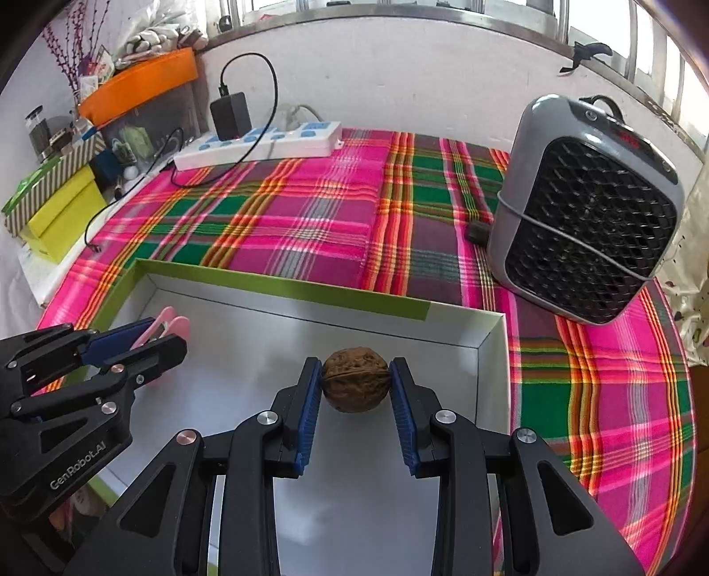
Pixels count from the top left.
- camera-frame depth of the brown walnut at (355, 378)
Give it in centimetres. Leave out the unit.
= 10.4
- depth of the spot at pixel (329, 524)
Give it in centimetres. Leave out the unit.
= 9.2
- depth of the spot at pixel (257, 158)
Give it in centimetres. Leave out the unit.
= 30.4
